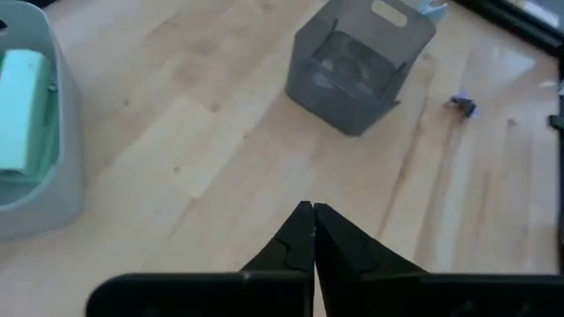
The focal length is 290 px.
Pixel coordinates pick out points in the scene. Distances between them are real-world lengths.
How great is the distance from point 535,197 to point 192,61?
0.51 meters

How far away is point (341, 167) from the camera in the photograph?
1.149 ft

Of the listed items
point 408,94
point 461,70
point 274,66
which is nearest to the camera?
point 274,66

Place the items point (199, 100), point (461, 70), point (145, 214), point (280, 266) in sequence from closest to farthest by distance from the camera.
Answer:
point (280, 266) → point (145, 214) → point (199, 100) → point (461, 70)

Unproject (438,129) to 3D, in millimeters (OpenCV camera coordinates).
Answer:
(228, -47, 420)

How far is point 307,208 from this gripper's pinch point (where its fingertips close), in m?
0.01

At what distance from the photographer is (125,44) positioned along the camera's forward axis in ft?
1.16

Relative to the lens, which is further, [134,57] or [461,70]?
[461,70]

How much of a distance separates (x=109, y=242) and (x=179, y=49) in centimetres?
24.8

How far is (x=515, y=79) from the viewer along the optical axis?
52.7 centimetres

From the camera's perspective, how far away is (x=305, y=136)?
358mm

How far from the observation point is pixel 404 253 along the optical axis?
0.32 meters

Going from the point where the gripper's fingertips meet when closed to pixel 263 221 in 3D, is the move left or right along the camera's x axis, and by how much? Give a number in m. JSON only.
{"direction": "left", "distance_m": 0.031}

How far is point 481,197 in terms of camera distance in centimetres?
38.3

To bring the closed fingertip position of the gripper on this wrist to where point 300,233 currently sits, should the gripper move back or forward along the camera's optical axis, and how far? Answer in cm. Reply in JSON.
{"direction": "back", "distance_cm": 3.2}

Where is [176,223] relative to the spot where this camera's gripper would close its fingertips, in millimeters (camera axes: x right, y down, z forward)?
(-115, 41, 167)

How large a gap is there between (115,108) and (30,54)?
8.1 cm

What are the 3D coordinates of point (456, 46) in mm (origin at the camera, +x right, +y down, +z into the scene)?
(322, -216, 527)

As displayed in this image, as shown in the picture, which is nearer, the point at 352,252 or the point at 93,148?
the point at 352,252

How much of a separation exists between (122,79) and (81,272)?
0.21m

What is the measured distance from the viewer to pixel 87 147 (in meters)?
0.29

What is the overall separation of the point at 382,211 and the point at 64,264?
1.049 ft

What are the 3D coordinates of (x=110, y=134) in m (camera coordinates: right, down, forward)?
(-0.184, -0.029, 0.300)

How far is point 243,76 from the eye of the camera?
376 mm

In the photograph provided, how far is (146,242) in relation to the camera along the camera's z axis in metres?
0.26

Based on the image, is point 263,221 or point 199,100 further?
point 199,100

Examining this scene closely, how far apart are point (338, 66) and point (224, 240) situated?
11.80 inches
